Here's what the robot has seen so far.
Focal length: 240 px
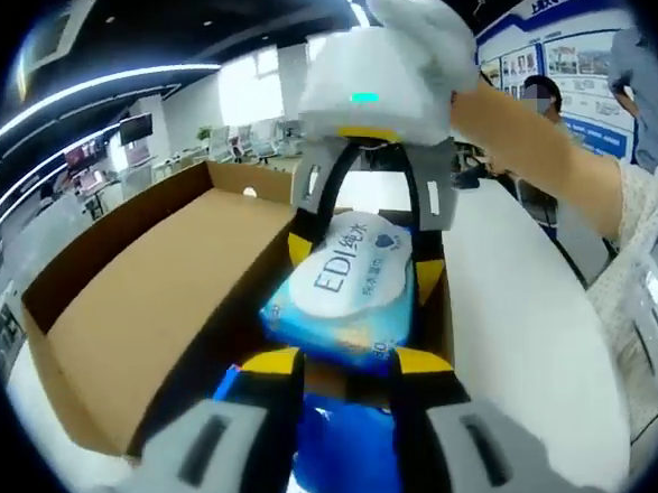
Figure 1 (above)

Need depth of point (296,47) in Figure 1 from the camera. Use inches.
about 128.9 in
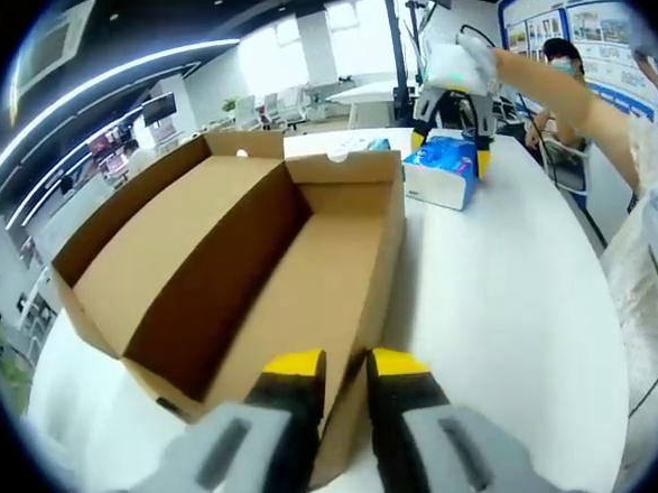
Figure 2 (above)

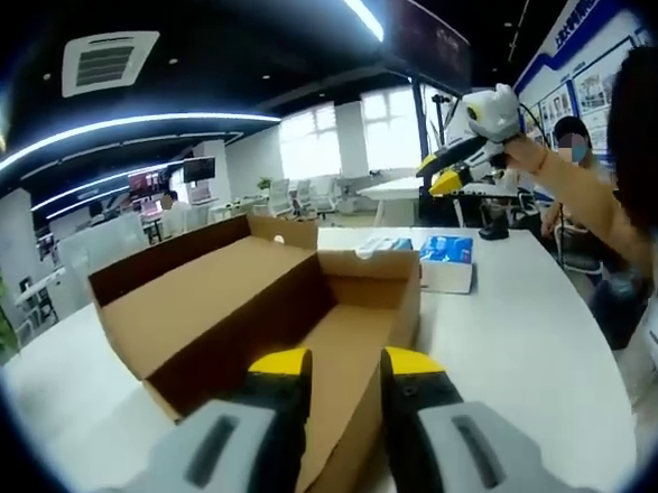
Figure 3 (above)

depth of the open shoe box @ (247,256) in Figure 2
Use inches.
about 9.4 in
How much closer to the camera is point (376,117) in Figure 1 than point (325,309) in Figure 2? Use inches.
5.1 in
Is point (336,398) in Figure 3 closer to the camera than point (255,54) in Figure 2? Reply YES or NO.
YES
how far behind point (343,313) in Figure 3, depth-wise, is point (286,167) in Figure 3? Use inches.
about 193.1 in
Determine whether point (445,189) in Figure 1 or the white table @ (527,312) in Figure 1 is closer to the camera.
point (445,189) in Figure 1
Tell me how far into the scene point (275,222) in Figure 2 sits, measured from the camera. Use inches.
about 11.1 in
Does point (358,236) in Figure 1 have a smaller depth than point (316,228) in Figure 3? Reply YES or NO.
YES
